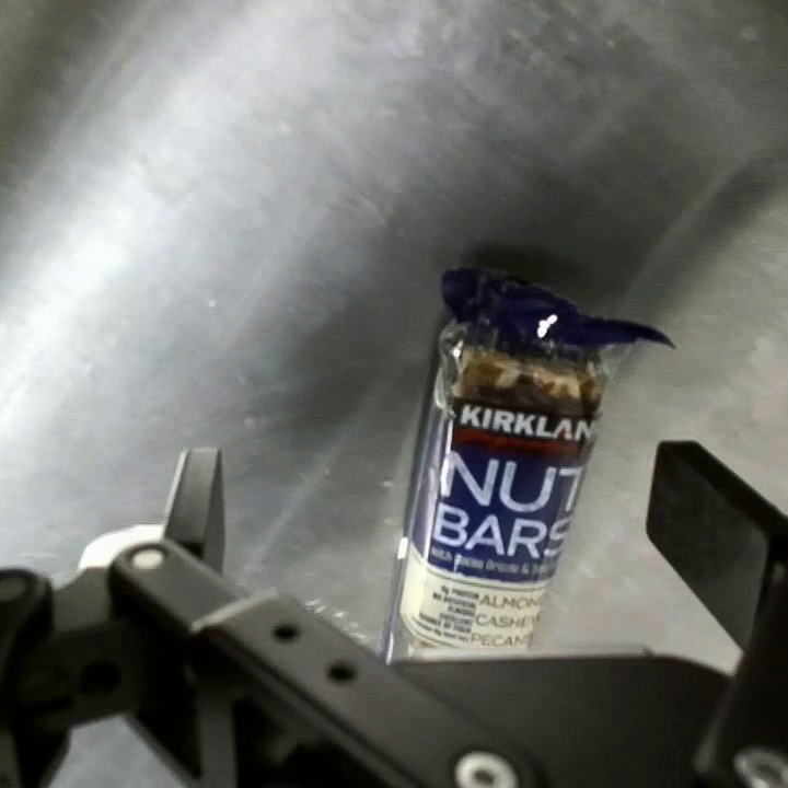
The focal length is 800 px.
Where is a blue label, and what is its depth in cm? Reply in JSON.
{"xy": [500, 501], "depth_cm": 17.2}
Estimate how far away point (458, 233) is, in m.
0.17
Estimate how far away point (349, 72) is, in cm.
15.3
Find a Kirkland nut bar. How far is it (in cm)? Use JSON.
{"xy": [529, 354], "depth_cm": 16.1}
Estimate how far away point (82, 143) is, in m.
0.16
